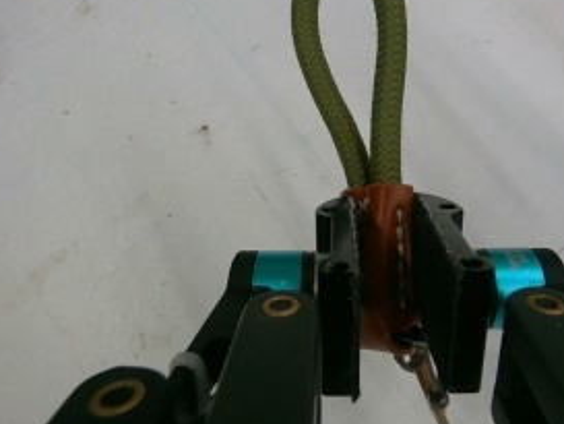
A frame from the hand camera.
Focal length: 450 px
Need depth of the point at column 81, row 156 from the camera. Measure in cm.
27.0 cm
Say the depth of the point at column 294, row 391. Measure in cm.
5.3 cm
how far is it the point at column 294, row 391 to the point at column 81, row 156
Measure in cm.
25.0 cm
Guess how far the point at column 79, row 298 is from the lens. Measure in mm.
243 mm
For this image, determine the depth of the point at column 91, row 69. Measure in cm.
28.7 cm
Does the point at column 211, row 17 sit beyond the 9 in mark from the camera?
yes
